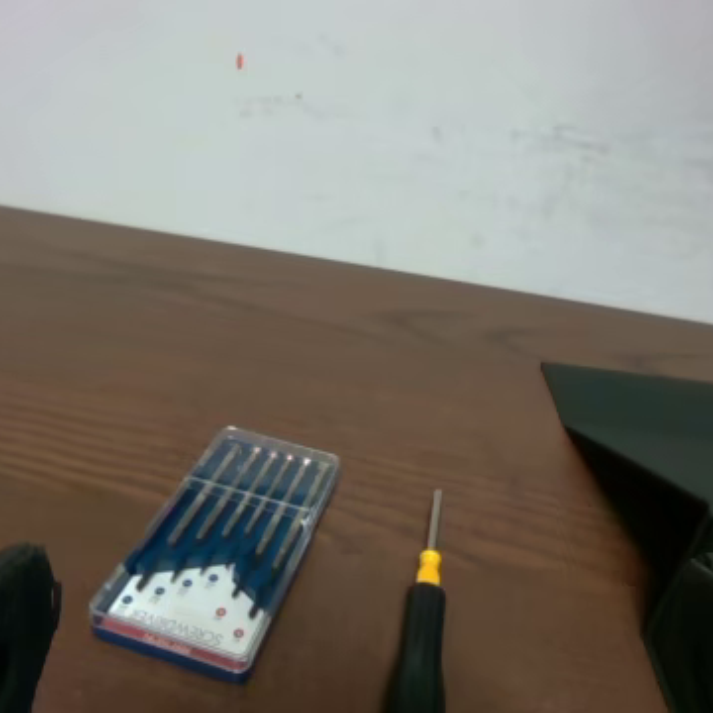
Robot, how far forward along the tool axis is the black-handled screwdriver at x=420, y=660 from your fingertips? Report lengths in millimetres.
107 mm.
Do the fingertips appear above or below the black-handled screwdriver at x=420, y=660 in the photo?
Above.
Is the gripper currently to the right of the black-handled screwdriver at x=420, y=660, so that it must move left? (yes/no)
No.
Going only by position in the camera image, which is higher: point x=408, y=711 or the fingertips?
The fingertips.
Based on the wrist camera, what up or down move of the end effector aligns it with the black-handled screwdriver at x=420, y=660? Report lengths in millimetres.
Down 150 mm.
